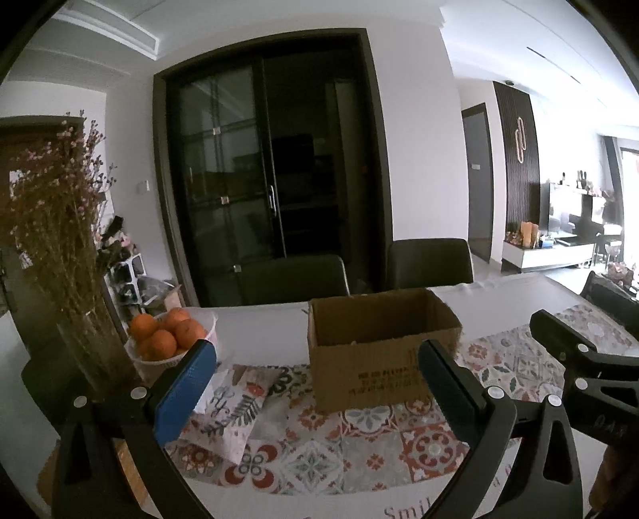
For this image, determine the depth of the point at <229, 323>. Answer in cm. 69
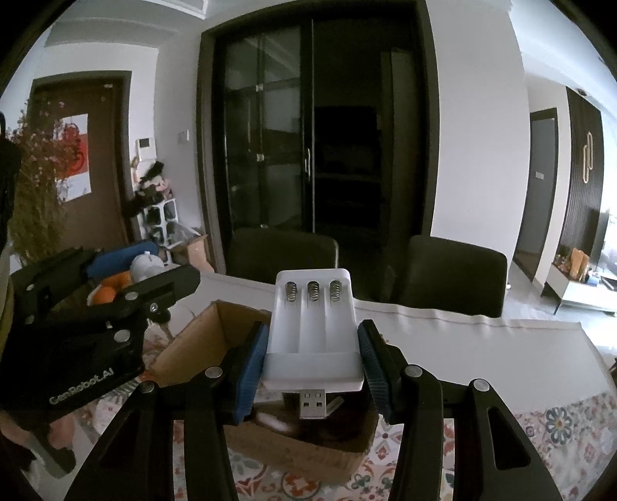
For this image, determine the depth of the point at <267, 377>. Answer in cm. 10
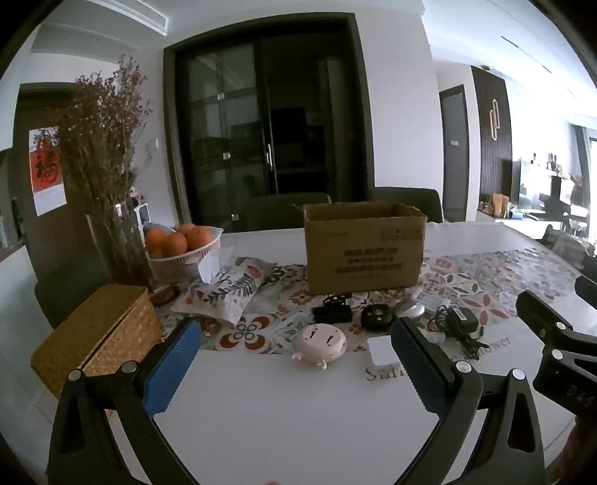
For this image, determine the depth of the point at <181, 362>. Answer in cm. 8
